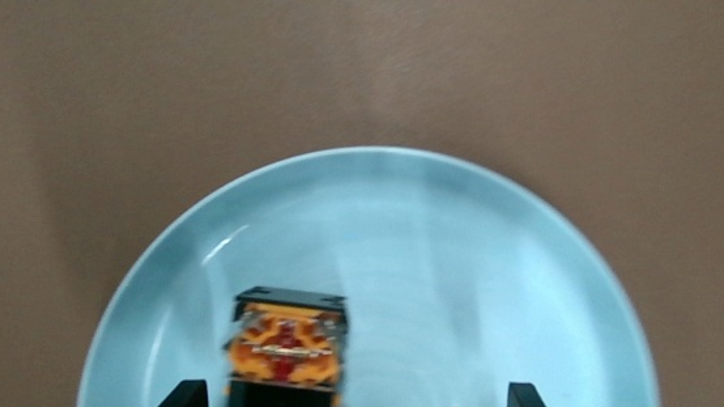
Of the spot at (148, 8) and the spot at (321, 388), the spot at (148, 8) is lower.
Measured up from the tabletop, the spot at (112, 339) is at 1.7 centimeters.
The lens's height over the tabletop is 17.8 centimeters.
